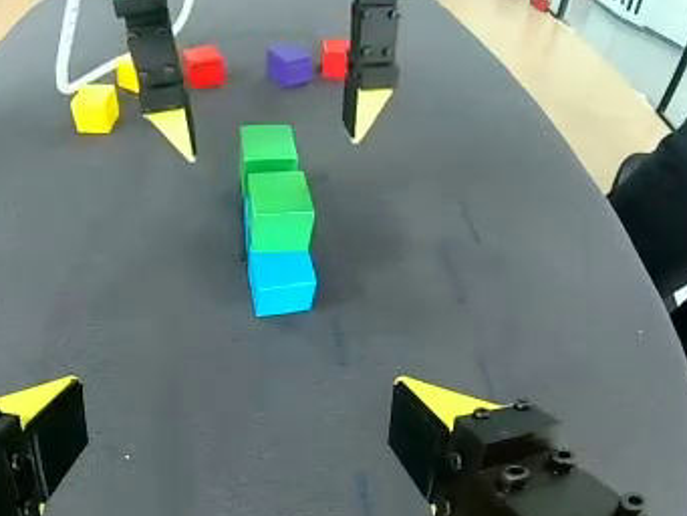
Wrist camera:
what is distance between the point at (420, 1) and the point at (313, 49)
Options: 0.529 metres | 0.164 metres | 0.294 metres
0.294 metres
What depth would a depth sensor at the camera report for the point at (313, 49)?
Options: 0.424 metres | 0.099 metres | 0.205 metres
0.424 metres
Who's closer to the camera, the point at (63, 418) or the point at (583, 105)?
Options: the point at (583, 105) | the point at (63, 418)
the point at (63, 418)
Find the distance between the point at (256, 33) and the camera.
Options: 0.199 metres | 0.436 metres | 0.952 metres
0.436 metres
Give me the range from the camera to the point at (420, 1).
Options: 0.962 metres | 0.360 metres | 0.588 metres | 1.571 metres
0.588 metres
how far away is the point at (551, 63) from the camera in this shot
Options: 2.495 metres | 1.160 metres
2.495 metres
